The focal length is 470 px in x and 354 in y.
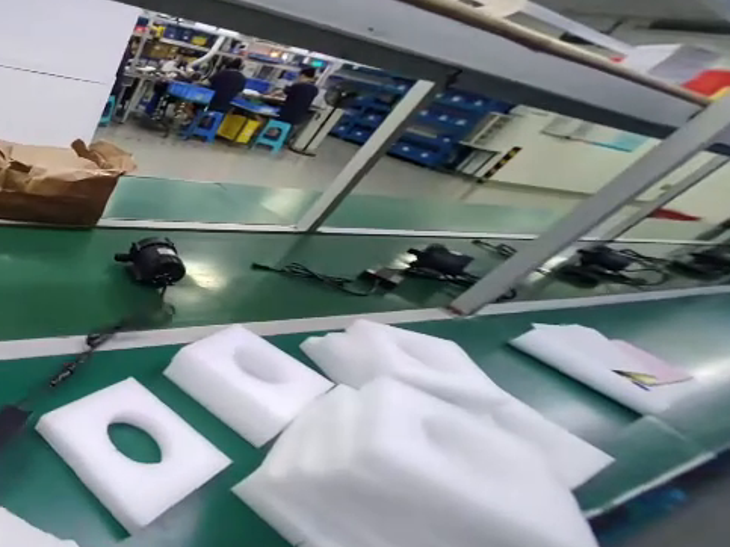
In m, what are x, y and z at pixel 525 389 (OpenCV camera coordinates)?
(0.253, 0.283, 1.237)

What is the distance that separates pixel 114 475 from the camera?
41.6cm

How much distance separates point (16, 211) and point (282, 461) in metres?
0.703

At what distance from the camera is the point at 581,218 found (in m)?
1.362

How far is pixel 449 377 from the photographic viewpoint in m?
0.822

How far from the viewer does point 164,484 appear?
17.33 inches

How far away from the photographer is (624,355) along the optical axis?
1.579m

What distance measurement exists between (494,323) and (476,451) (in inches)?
35.57

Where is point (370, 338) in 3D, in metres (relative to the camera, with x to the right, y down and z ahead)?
(0.014, 0.126, 0.845)

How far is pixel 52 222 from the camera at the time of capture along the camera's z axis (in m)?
0.836

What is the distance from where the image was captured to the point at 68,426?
422 mm

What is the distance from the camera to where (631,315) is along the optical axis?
2264 mm

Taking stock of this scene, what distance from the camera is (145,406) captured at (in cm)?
50.9

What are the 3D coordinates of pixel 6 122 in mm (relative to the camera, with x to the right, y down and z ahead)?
(-1177, -805, 1493)
